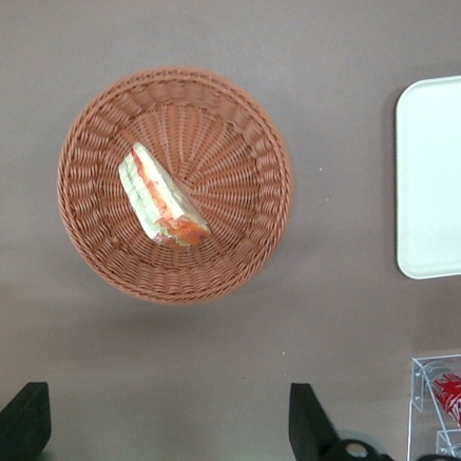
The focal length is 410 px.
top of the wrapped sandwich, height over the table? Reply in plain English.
Its top is 12.9 cm up.
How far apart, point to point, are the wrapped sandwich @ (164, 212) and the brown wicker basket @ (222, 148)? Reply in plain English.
Best guess: 14.7 cm.
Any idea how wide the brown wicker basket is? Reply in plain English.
29.1 cm
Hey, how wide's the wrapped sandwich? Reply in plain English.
About 5.4 cm, judging by the image.
